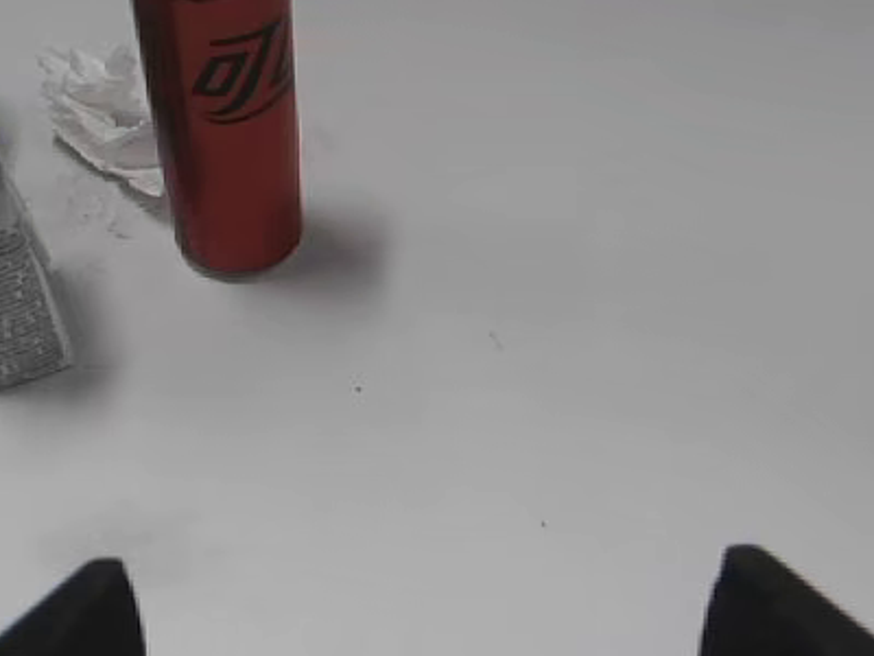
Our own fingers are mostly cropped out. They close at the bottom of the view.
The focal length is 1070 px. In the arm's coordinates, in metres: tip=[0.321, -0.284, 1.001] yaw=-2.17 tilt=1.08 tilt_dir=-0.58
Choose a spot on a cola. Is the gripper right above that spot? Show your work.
Cola: pixel (215, 101)
Where the gripper would land: below the image
Error right in the image: about -0.082 m
Error up in the image: about 0.292 m
Image right, in the arm's axes = (cos(yaw), sin(yaw)) = (cos(-2.17), sin(-2.17)) = (-0.564, -0.826)
Image up, in the arm's axes = (-sin(yaw), cos(yaw)) = (0.826, -0.564)
Move = error right * image right + error up * image up = -0.082 * (-0.564, -0.826) + 0.292 * (0.826, -0.564) = (0.287, -0.097) m
Target = tip + move = (0.321, -0.284) + (0.287, -0.097) = (0.608, -0.381) m
Length of the move = sqrt(0.287^2 + (-0.097)^2) = 0.303 m
Lined up (within 0.02 m)? 0.303 >= 0.02, so no
